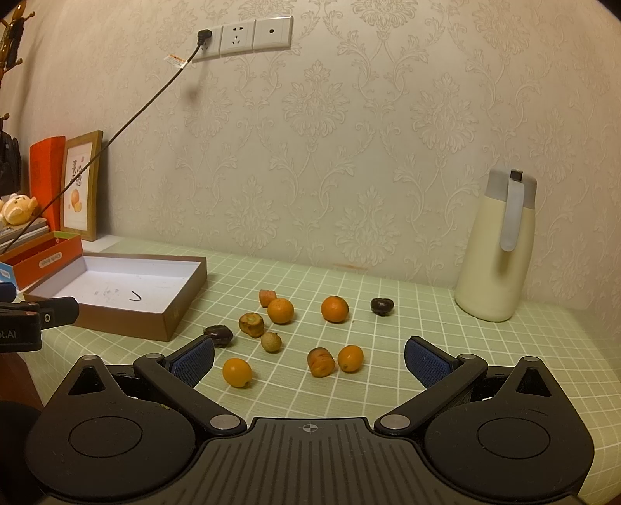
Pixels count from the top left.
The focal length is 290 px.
Operator: Depth reading at the point at x=256, y=178? (Unit: cm)
Robot: 62.6 centimeters
Operator: Camera distance of the point at x=336, y=391? (Unit: cm)
Robot: 31.2 centimeters
Operator: How far back from the lens is the point at x=242, y=29? (Unit: cm)
Robot: 48.8 centimeters
Operator: What distance is the point at x=203, y=178 from the camera at? (Unit: cm)
Robot: 65.7 centimeters
Operator: Less than 40 centimeters between the lens and the point at x=434, y=183?
Robot: no
